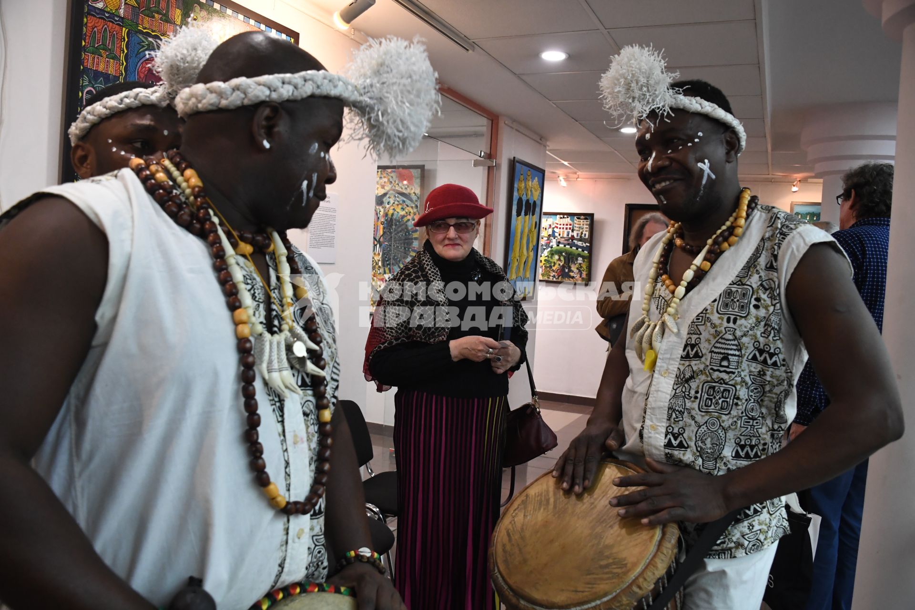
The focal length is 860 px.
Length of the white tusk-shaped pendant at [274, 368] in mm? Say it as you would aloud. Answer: seventy-six millimetres
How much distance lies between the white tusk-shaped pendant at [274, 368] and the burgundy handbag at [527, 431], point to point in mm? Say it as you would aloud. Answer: one thousand four hundred ninety-two millimetres
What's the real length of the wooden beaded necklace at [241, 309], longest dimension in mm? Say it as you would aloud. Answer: four hundred ninety-four millimetres
